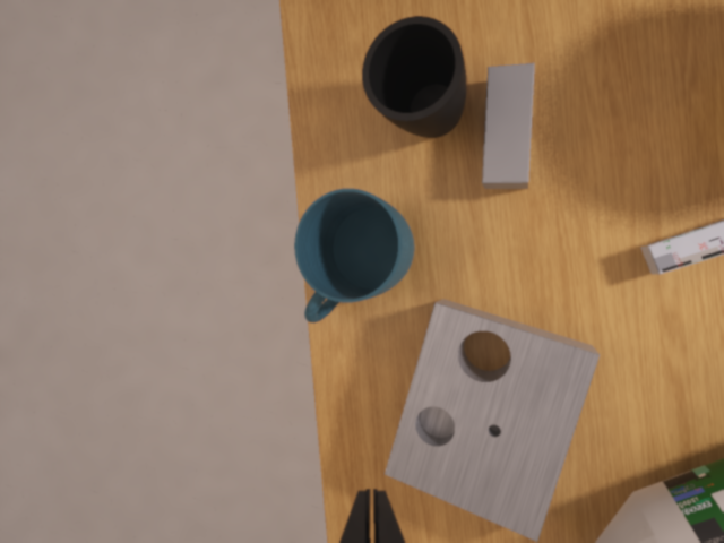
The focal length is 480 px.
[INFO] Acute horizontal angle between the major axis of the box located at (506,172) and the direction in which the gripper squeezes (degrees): 87
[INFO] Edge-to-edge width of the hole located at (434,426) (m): 0.029
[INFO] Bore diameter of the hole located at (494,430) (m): 0.009
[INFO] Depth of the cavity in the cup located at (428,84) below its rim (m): 0.084
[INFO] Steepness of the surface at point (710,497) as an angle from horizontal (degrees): 56
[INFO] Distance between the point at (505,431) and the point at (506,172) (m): 0.185
